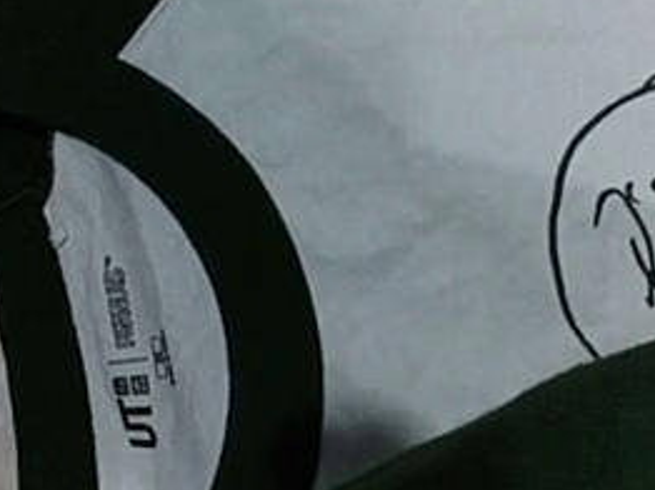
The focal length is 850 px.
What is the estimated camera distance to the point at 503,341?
0.226 m

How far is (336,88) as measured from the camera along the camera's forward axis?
0.237 meters

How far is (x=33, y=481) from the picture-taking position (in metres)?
0.222

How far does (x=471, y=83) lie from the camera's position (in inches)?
9.31

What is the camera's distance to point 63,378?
0.226 meters

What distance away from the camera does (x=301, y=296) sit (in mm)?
228

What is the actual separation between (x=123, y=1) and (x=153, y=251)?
0.244 ft

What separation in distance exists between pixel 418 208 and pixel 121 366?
0.092m

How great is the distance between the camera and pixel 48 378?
22.6cm

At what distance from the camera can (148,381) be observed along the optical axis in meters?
0.226

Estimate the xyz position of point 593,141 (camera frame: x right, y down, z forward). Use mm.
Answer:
(76, -29, 234)

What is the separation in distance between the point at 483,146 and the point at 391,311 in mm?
53

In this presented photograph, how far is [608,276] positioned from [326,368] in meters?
0.082

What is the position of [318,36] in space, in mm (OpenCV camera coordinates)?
(-3, -60, 239)

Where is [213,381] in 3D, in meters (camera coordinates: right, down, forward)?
(-0.031, 0.037, 0.226)

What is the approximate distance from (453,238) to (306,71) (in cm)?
6.3

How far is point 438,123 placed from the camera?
0.235 m

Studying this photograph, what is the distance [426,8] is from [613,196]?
3.02 inches
